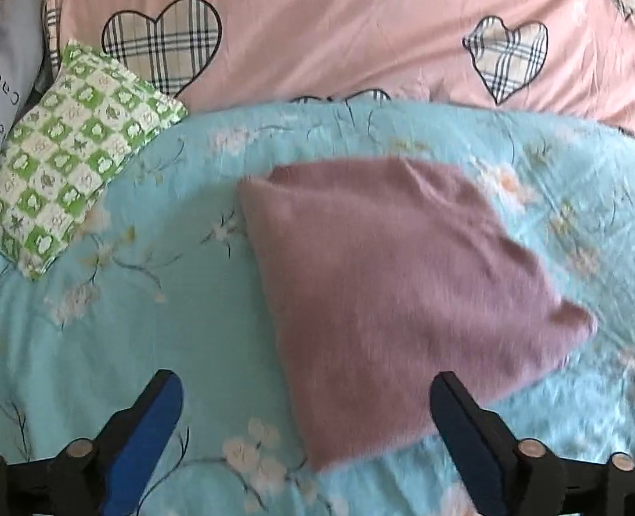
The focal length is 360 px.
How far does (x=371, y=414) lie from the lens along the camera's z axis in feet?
0.67

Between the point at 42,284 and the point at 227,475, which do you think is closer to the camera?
the point at 227,475

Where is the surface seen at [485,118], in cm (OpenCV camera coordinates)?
(29.0, -24.4, 53.9)

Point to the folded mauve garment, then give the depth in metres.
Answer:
(399, 304), 0.242 metres

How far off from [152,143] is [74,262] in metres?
0.23

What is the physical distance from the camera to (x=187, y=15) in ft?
1.42

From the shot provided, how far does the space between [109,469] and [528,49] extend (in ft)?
2.50

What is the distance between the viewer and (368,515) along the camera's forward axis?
0.18 m

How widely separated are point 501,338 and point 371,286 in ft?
0.33

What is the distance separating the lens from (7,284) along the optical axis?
0.33 m

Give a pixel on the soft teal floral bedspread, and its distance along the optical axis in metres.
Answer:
(80, 350), 0.275 metres

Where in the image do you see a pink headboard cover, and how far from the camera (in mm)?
(341, 3), 446 mm

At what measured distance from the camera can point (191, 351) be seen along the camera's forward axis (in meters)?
0.28

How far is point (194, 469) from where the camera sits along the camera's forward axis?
20.6cm

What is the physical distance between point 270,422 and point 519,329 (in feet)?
0.63

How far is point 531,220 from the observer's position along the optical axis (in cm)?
40.8

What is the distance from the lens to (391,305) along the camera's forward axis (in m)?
0.24

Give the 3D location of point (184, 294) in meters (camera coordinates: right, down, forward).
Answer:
(-0.126, 0.034, 0.324)

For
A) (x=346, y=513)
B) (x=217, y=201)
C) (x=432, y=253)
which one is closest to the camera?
(x=346, y=513)

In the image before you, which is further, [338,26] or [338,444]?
[338,26]
